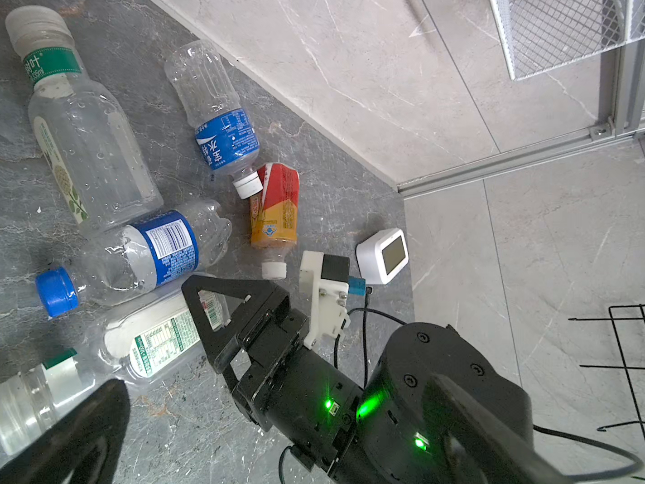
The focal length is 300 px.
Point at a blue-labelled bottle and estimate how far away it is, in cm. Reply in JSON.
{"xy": [146, 253], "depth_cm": 24.1}
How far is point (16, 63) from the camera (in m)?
0.25
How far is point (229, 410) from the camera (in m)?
0.33
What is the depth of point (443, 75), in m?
0.49
